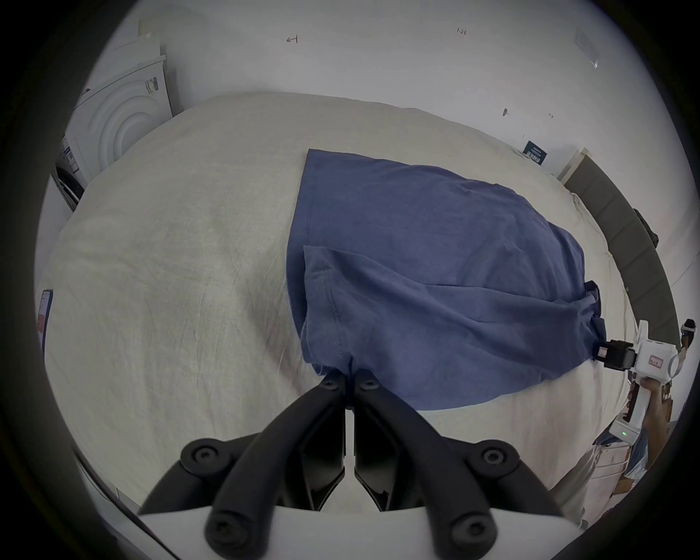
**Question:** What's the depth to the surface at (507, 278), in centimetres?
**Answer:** roughly 22.7 cm

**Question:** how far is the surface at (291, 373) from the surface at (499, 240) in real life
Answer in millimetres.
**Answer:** roughly 326 mm

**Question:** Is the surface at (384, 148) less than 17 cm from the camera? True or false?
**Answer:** false

